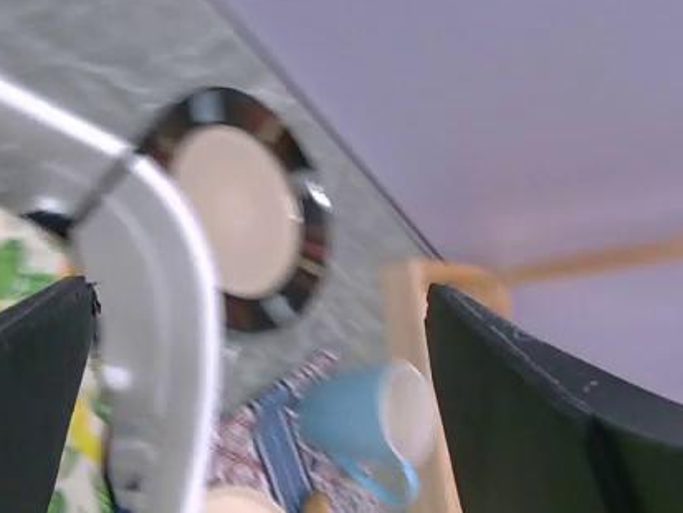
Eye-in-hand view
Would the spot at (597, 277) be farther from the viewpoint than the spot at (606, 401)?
yep
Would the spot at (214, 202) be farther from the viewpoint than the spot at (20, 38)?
yep
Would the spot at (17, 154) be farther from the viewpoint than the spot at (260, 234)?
nope
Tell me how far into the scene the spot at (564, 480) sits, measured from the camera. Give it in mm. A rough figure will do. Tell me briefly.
Somewhere near 79 mm.
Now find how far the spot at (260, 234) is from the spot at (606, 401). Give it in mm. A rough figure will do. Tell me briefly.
The distance is about 529 mm.
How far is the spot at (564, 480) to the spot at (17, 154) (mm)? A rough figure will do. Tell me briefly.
I'd say 294 mm.
